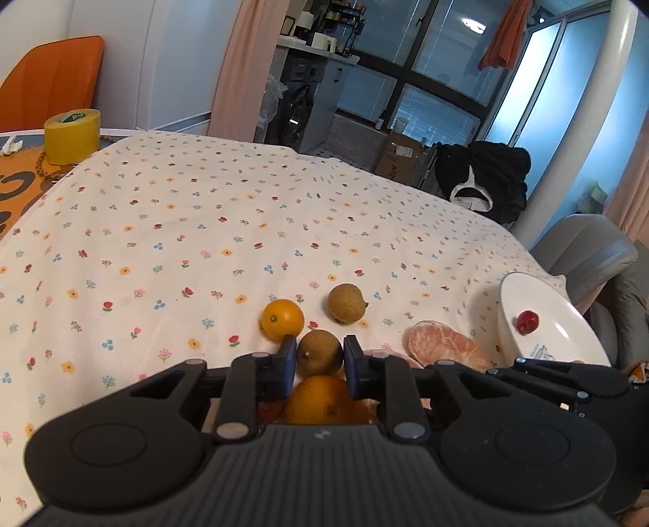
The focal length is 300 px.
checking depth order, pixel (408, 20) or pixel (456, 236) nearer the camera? pixel (456, 236)
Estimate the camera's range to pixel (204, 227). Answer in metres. 0.235
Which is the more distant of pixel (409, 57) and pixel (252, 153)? pixel (409, 57)
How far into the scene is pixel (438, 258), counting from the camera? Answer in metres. 0.323
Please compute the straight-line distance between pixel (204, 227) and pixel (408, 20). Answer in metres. 2.827
